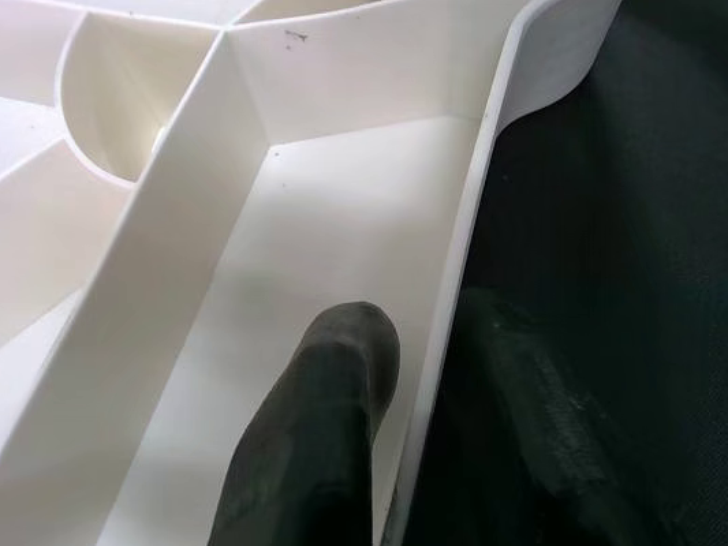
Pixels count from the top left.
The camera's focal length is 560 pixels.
Question: How far is it from pixel (704, 108) over to pixel (706, 208), in cm? Digits only.
Answer: 2.9

Question: How far is it from pixel (157, 270) over to pixel (368, 164), in cm? Digits only.
Answer: 6.1

Question: How far is it from pixel (678, 178) over to pixel (329, 270), in cm? Digits only.
Answer: 8.5

Question: ok so pixel (706, 208) and pixel (368, 164), which one is further away from the camera in this shot
Answer: pixel (368, 164)

Question: What's the camera's distance to pixel (157, 270), in cm? Digits only.
Answer: 12.2

Question: depth from camera for pixel (704, 108)
(in cm) Digits only.
Answer: 13.6

